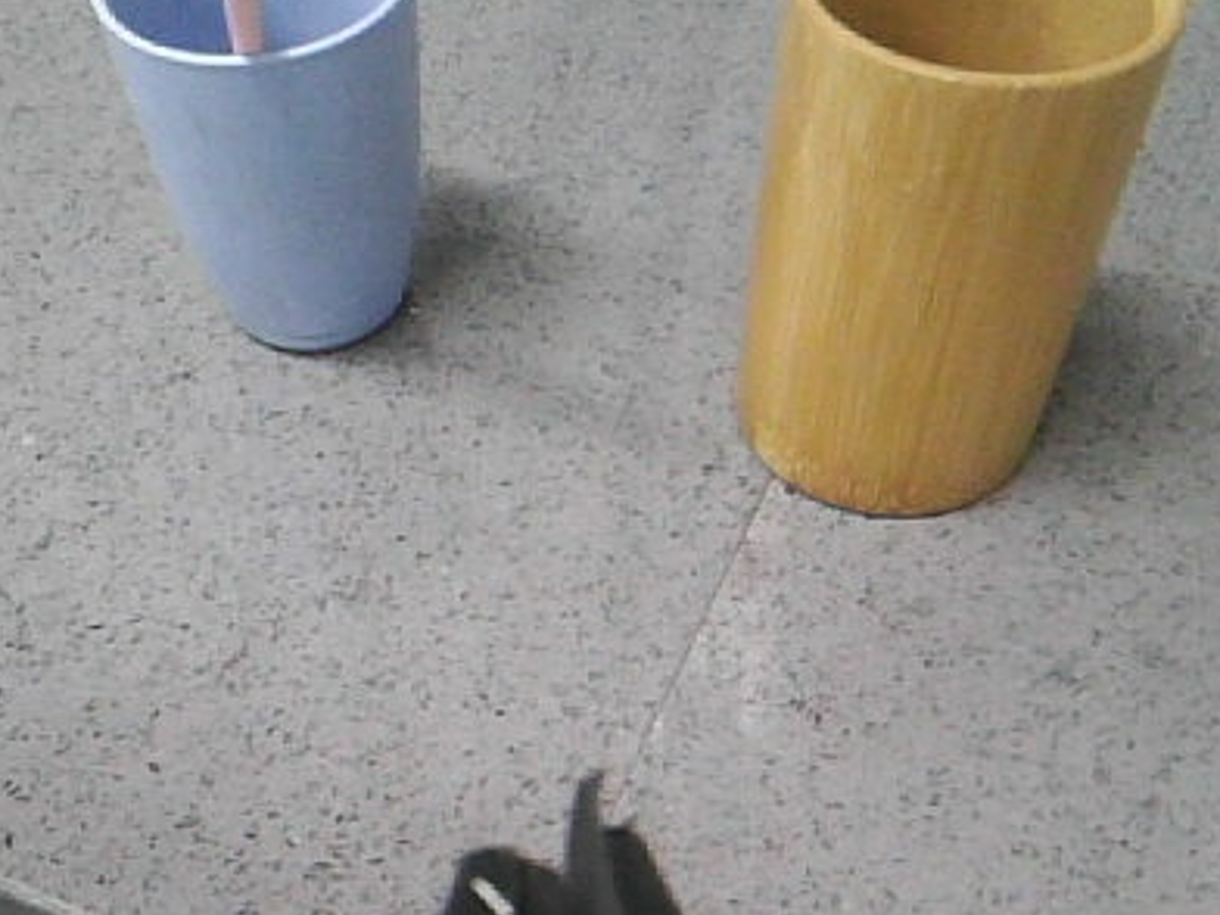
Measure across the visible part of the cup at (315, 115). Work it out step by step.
Physical size: about 6.9 cm
Edges: (142, 121), (419, 112)
Size in the image = sqrt((419 - 142)^2 + (121 - 112)^2) = 277 px
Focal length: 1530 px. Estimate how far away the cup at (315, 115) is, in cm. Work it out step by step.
Depth = focal length * physical size / size in the image = 1530 * 6.9 / 277 = 38.1 cm
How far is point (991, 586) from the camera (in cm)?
38.4
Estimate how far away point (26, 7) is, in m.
0.557
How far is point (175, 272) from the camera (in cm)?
46.6
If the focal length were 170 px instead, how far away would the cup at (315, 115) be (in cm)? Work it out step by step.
Depth = focal length * physical size / size in the image = 170 * 6.9 / 277 = 4.2 cm
